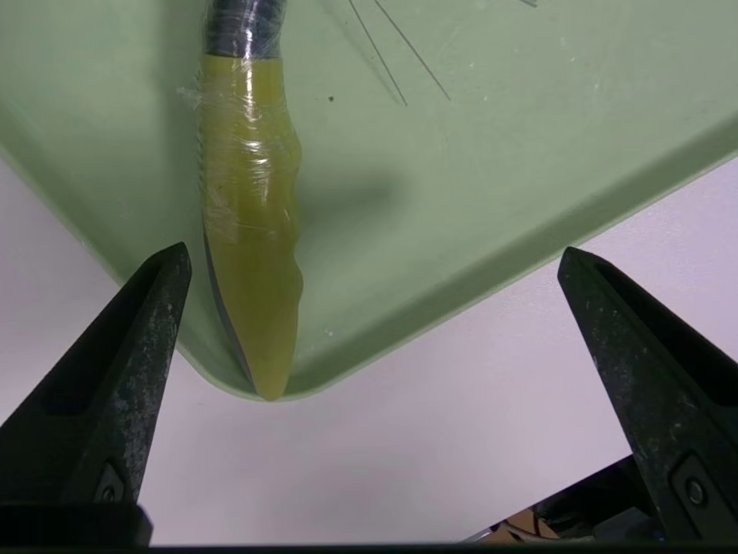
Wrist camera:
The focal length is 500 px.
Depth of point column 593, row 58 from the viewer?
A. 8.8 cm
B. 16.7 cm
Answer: B
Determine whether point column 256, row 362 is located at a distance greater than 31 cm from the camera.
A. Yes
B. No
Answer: B
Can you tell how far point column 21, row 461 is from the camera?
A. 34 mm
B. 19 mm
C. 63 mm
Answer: C
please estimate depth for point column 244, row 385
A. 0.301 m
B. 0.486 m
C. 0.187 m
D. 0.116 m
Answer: C
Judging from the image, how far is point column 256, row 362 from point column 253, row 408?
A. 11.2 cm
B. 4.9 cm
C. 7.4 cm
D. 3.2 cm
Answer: B
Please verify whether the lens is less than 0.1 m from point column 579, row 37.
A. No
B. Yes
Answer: A
